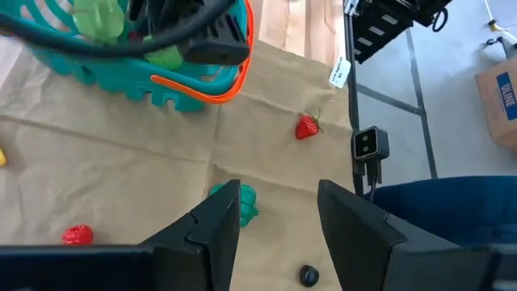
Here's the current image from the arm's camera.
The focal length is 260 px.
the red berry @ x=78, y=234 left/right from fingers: 6.8 inches to the left
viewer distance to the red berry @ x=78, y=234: 9.2 inches
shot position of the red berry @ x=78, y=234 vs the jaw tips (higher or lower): lower
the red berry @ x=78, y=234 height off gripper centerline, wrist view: 3.9 inches down
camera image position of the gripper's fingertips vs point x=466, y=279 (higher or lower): higher
